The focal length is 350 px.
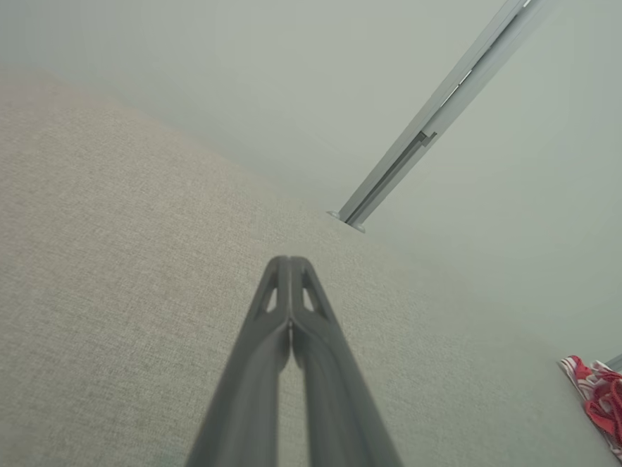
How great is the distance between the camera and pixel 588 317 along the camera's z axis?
99.5cm

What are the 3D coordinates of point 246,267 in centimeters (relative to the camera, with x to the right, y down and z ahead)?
(-5.2, 2.7, 27.3)

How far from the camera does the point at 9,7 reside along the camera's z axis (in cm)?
57.5

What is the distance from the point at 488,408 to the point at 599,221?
749 millimetres

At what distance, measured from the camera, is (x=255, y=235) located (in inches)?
12.42

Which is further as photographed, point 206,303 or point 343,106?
point 343,106

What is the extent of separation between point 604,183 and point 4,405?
102.6cm

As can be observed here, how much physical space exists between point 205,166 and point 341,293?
200mm

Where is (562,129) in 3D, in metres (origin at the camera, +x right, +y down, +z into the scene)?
(0.511, -0.212, 0.716)

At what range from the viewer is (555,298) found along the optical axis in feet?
3.152

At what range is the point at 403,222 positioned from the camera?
0.841 metres

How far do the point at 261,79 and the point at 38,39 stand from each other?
419 millimetres

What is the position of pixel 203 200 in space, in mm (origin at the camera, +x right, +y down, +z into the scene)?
(-99, -30, 314)

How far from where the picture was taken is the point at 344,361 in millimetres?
67

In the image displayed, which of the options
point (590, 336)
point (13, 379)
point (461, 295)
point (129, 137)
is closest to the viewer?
point (13, 379)

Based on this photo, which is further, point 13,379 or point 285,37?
point 285,37

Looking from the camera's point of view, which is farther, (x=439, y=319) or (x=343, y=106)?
(x=343, y=106)

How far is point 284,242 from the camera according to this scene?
335 mm

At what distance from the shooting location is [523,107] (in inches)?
27.36

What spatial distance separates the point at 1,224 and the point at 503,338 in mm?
542

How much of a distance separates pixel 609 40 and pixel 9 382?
0.926m

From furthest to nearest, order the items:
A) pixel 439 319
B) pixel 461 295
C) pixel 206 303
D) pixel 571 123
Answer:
pixel 571 123 → pixel 461 295 → pixel 439 319 → pixel 206 303

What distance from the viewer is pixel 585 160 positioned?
2.460 ft
